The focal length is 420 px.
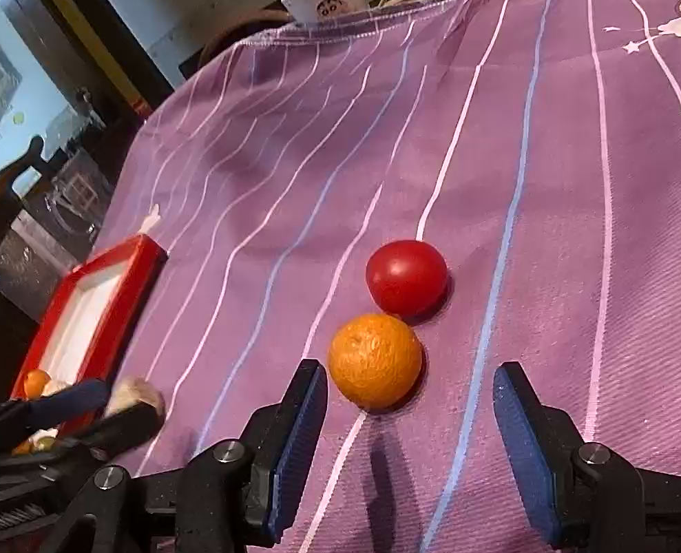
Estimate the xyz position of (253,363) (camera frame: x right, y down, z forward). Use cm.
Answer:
(-4.5, 4.4, 20.9)

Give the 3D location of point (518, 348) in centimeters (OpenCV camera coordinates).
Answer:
(6.2, 2.6, 13.7)

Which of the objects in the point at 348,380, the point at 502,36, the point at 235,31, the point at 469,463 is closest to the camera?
the point at 469,463

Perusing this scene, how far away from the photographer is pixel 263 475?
74 millimetres

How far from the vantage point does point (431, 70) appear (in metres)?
0.29

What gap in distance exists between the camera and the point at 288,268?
240 mm

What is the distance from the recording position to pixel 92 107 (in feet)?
4.50

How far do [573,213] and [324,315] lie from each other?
123mm

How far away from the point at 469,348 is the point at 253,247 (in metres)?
0.17

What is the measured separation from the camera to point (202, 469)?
0.07 meters

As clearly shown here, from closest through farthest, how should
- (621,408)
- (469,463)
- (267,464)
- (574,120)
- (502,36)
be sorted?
1. (267,464)
2. (621,408)
3. (469,463)
4. (574,120)
5. (502,36)

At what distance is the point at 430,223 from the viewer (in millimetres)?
201

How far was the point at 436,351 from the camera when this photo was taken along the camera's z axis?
15.7 centimetres

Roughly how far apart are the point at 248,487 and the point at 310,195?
0.23m

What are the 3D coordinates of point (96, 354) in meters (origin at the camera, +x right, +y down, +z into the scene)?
(-0.183, 0.058, 0.272)

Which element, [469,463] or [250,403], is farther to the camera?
[250,403]

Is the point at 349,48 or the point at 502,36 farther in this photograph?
the point at 349,48

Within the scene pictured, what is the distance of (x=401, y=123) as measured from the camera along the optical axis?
273 millimetres

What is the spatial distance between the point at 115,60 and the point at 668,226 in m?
1.96

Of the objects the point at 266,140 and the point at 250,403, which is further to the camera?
the point at 266,140

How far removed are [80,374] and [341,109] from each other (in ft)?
0.98

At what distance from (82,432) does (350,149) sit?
242 millimetres

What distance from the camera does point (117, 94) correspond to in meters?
1.43
